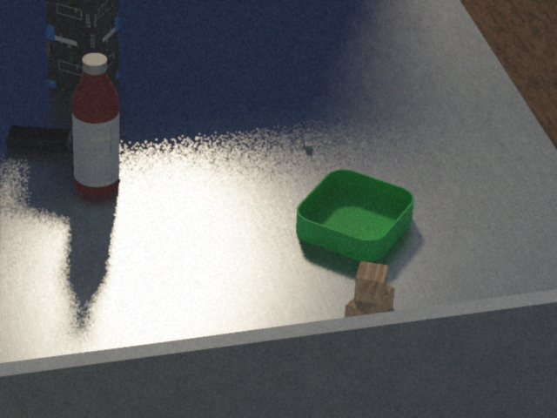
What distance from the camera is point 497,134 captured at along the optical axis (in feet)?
8.481

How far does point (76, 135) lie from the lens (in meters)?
2.393

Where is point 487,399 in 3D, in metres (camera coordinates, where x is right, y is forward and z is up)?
(0.227, 2.075, -0.206)

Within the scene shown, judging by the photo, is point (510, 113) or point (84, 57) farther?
point (510, 113)

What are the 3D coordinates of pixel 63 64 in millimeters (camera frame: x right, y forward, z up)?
(-293, 2603, 197)

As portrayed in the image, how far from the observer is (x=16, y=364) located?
1.901 meters

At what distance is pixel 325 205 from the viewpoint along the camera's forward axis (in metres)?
2.434

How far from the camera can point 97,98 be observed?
7.725 feet

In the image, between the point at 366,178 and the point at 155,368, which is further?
the point at 366,178

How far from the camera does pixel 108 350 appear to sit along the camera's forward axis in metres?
1.923

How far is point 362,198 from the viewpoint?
2.449 m

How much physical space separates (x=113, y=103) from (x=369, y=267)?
1.285 ft

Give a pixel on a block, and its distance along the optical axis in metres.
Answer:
(38, 138), 2.501 metres

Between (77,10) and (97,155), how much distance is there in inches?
9.72

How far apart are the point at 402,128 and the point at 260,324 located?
463 mm

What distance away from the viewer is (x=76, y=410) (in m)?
1.936

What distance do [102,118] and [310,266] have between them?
1.034 ft

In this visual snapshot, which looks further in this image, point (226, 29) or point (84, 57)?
point (226, 29)

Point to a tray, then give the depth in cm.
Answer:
(354, 214), 242.0 cm
